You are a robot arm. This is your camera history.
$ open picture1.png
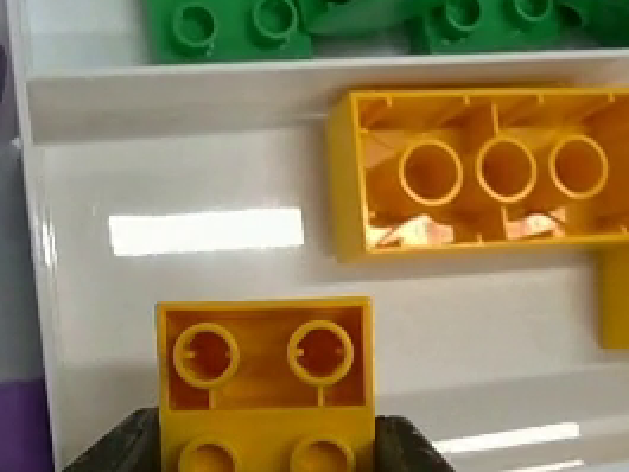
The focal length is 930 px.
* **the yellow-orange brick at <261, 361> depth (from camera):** 14 centimeters
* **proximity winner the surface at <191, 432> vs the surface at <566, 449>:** the surface at <191, 432>
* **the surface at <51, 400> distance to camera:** 15 centimeters
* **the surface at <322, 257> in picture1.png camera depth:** 20 centimeters
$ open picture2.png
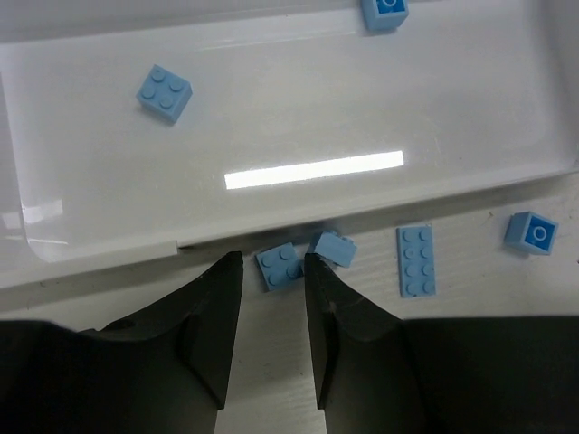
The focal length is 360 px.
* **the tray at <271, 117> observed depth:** 16 centimeters
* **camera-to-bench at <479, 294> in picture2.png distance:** 17 centimeters
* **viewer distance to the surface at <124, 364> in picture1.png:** 18 centimeters
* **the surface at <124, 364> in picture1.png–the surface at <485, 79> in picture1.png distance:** 9 centimeters
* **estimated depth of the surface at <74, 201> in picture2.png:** 14 centimeters
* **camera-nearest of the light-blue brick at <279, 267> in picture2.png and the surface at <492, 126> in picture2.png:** the light-blue brick at <279, 267> in picture2.png
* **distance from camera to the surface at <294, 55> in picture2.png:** 16 centimeters
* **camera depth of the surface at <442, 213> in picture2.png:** 17 centimeters
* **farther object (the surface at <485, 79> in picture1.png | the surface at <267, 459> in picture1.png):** the surface at <485, 79> in picture1.png
